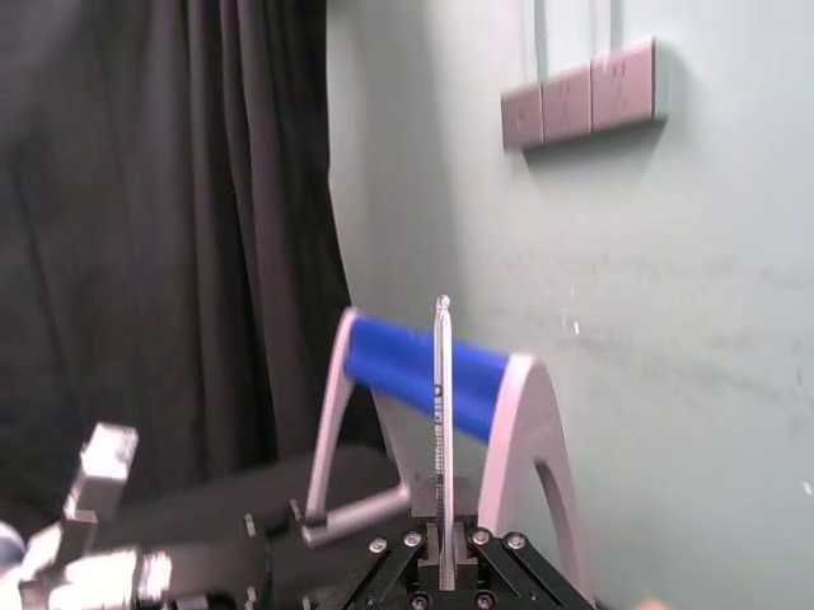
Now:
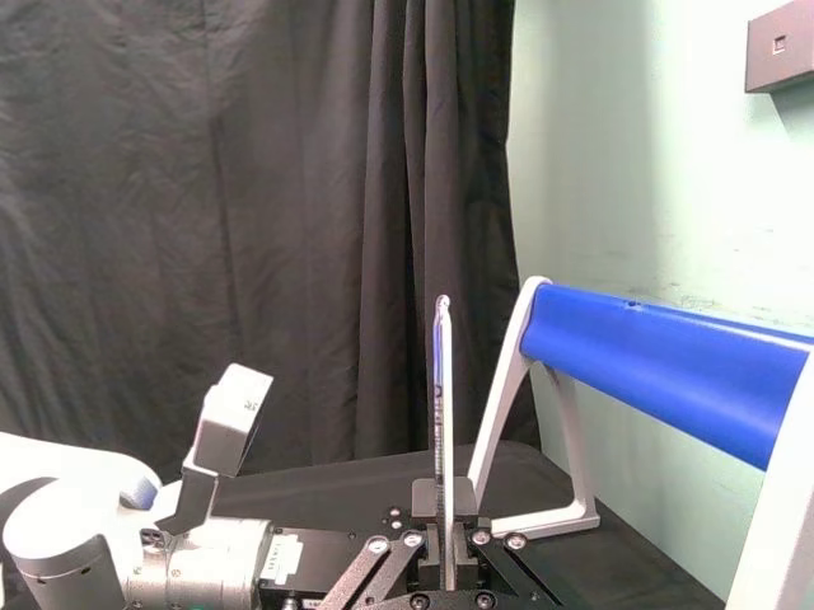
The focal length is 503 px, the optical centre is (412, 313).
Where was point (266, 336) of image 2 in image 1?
[98, 372]
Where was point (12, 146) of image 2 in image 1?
out of view
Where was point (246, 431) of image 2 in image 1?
[124, 478]
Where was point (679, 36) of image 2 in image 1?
[459, 96]
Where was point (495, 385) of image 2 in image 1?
[327, 402]
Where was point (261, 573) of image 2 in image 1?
[137, 592]
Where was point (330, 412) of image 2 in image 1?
[177, 441]
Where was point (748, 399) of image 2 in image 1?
[480, 400]
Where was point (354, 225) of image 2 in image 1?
[186, 255]
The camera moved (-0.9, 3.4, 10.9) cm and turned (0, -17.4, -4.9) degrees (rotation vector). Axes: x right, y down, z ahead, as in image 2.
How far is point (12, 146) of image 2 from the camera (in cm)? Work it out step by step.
Same point in image 1: out of view, so can't triangulate
Estimated depth: about 116.3 cm
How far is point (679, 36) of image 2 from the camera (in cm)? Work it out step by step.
Same point in image 1: (459, 96)
Lens distortion: small
Corrected for the turn = (459, 96) rotated by (0, 17.4, 4.9) degrees = (643, 90)
Shift in y = 90 - 36 = 54 px
Pixels from centre = 90 - 313 = -223 px
Depth = (focal length * move down - pixels from centre * move ahead) / shift = (503 * 3.4 - (-223) * 10.9) / 54 = (1710.2 - (-2430.7)) / 54 = 4140.9 / 54 = 76.7 cm
